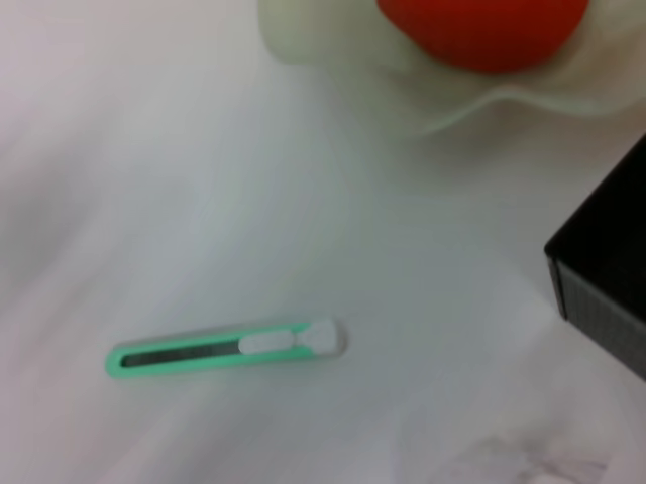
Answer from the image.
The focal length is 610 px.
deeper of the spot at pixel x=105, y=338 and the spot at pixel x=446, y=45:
the spot at pixel x=105, y=338
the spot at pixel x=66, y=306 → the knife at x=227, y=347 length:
11.2 cm
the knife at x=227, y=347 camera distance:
28.8 cm
